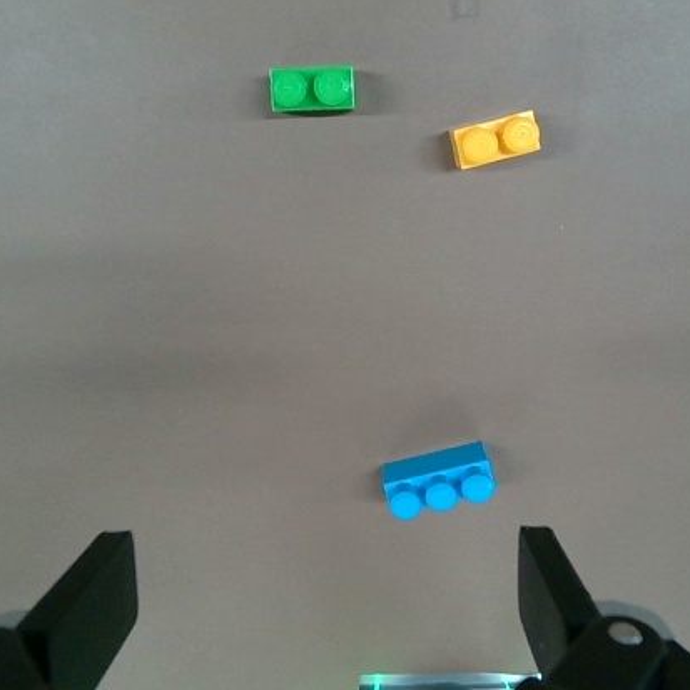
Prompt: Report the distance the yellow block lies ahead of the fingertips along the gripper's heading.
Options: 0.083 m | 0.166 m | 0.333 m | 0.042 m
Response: 0.333 m

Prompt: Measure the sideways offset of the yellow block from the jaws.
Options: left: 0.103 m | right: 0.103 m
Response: right: 0.103 m

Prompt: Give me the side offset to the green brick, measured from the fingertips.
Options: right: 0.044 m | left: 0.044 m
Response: left: 0.044 m

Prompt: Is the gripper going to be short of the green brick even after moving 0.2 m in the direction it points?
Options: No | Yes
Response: Yes

